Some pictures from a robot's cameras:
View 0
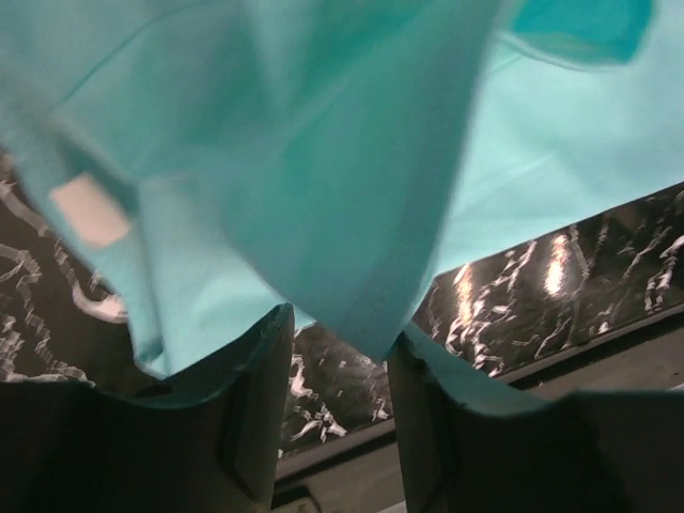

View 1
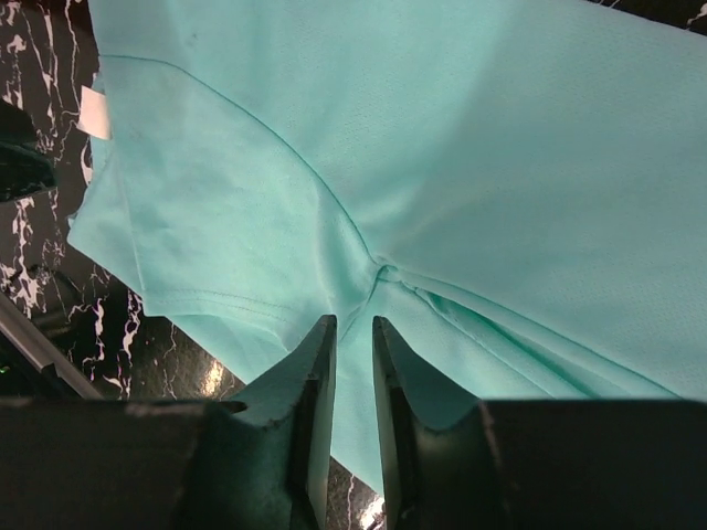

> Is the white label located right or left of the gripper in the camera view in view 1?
Left.
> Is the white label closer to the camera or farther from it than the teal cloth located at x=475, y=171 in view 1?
Farther.
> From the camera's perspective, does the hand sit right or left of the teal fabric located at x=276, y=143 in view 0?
Right.
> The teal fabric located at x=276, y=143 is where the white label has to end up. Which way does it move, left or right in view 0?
Right.
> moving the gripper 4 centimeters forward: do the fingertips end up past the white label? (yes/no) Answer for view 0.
Yes.
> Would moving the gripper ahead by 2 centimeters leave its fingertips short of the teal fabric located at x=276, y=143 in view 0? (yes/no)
Yes.
